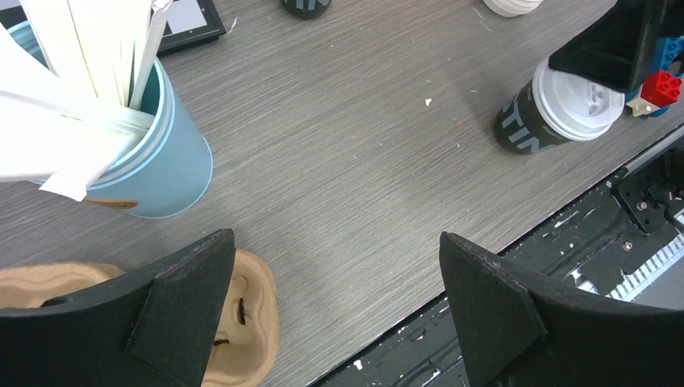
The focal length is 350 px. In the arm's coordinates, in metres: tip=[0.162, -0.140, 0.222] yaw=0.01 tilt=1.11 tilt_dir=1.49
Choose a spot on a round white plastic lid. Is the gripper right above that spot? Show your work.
Round white plastic lid: pixel (580, 106)
Where the gripper would land: (302, 259)
Error right in the image ≈ 0.245 m
Error up in the image ≈ 0.136 m
Image right, in the arm's axes = (cos(yaw), sin(yaw)) = (cos(0.01), sin(0.01)) = (1.000, 0.010)
Image up, in the arm's axes = (-sin(yaw), cos(yaw)) = (-0.010, 1.000)
Move = error right × image right + error up × image up = 0.245 × (1.000, 0.010) + 0.136 × (-0.010, 1.000) = (0.244, 0.138) m
Goal = tip + move = (0.162, -0.140) + (0.244, 0.138) = (0.406, -0.002) m
Distance to move = √(0.244² + 0.138²) = 0.280 m
Lined up (within 0.02 m)? 0.280 ≥ 0.02, so no
